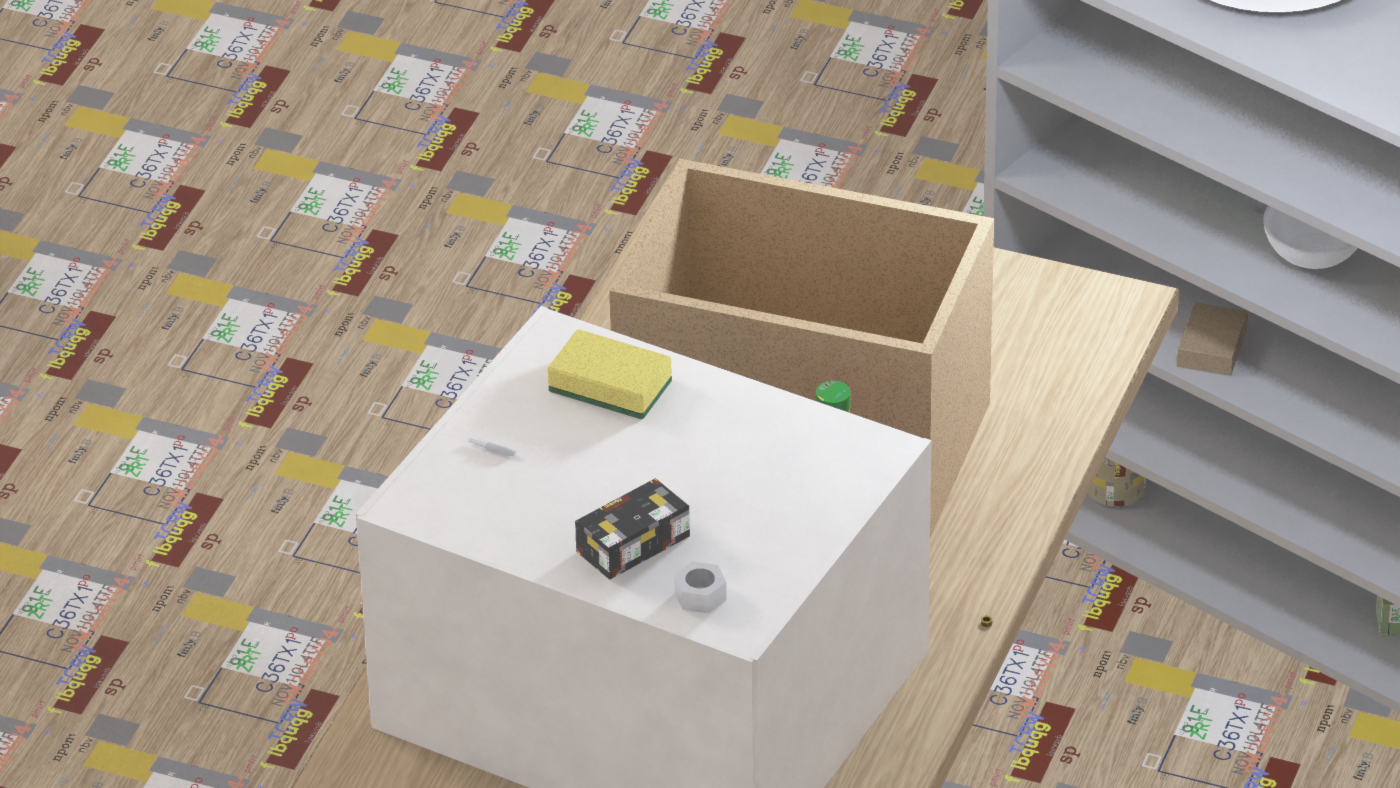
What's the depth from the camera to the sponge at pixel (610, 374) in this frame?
5.04 m.
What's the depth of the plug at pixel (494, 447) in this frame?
5.00 m.
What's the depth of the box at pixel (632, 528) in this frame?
4.88 m.
